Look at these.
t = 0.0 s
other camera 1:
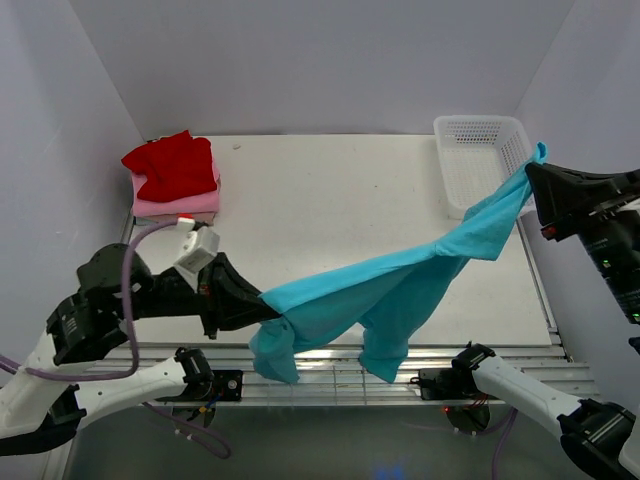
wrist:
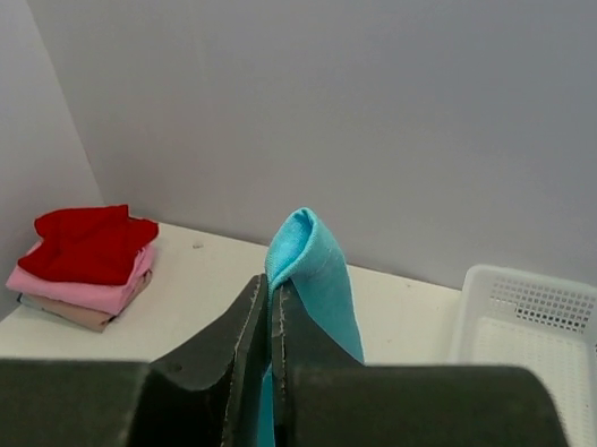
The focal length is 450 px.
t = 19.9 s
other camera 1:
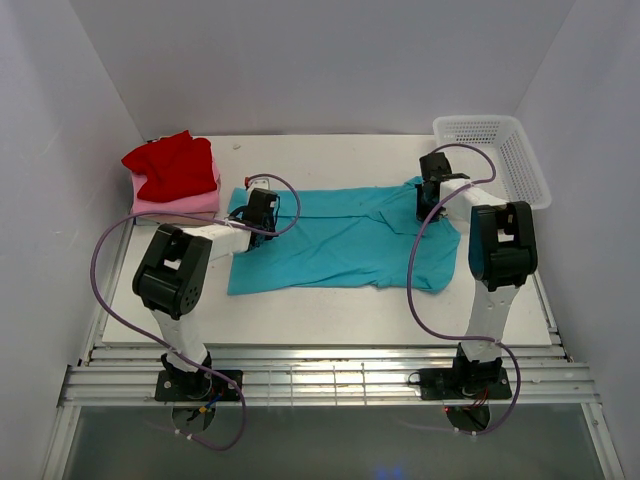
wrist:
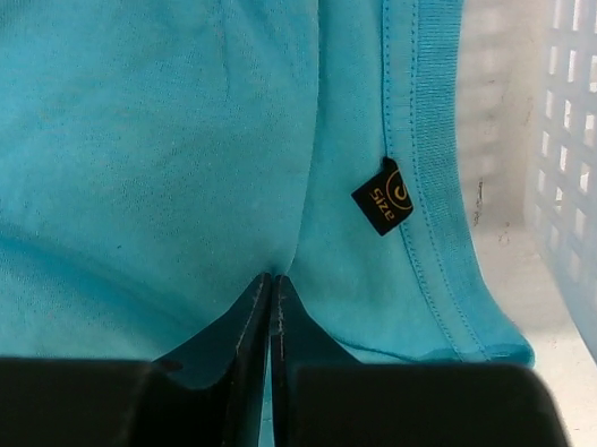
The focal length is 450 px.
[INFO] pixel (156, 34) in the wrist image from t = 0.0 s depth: 33.6 inches
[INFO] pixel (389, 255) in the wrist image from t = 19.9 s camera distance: 5.9 inches
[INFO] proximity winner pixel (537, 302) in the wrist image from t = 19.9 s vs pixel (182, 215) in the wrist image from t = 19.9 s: Pixel (182, 215) in the wrist image from t = 19.9 s
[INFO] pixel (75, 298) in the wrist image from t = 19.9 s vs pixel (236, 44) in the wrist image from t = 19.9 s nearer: Pixel (236, 44) in the wrist image from t = 19.9 s
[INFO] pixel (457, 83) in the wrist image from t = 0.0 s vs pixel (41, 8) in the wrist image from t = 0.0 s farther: Pixel (41, 8) in the wrist image from t = 0.0 s
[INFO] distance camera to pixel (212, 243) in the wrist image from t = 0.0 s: 43.1 inches
